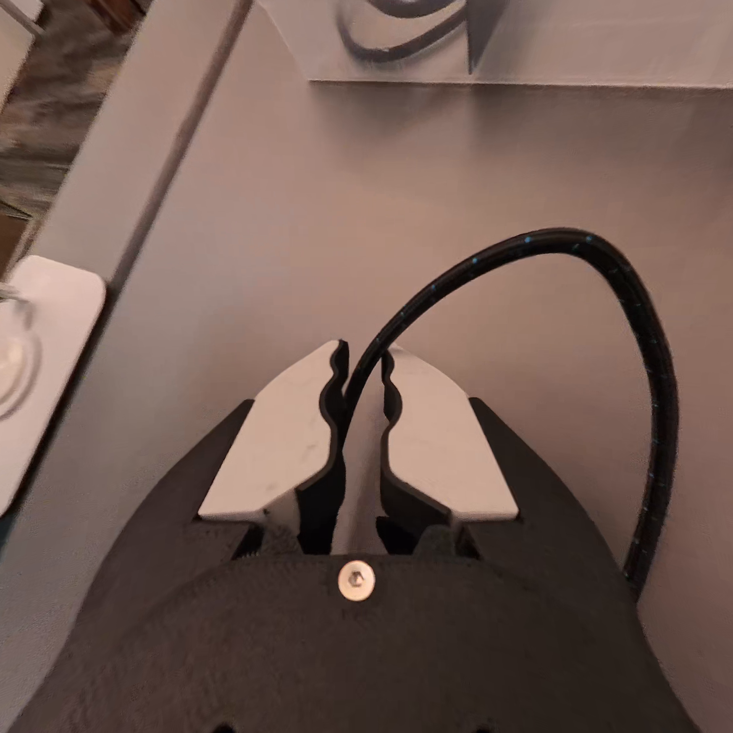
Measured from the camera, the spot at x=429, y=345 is 16.8 centimetres away.
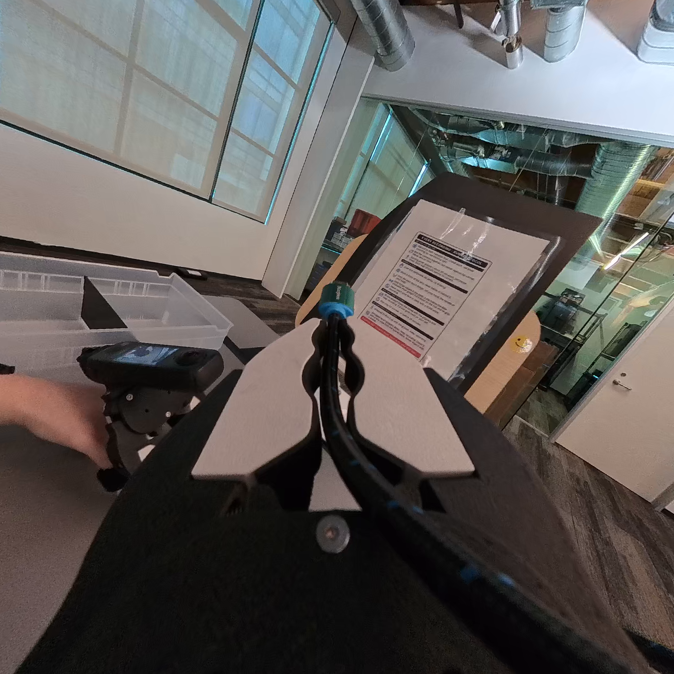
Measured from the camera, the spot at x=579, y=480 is 260.2 centimetres away.
